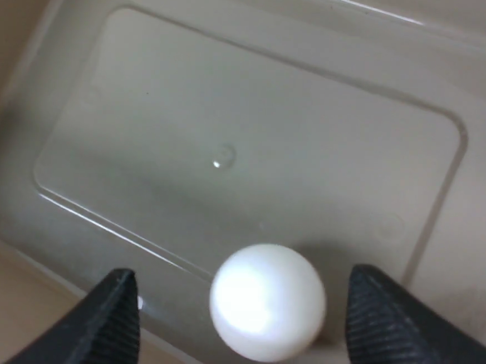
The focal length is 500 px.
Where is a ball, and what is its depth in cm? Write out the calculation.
Location: (269, 299)
Endpoints: (210, 303), (325, 303)
Span in the image = 325 - 210 = 115 px
Physical span ~ 3.8 cm
Depth = focal length * physical span / span in the image = 500 * 3.8 / 115 = 16.5 cm
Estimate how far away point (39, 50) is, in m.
0.254
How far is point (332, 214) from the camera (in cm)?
19.8
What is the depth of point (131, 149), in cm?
22.8
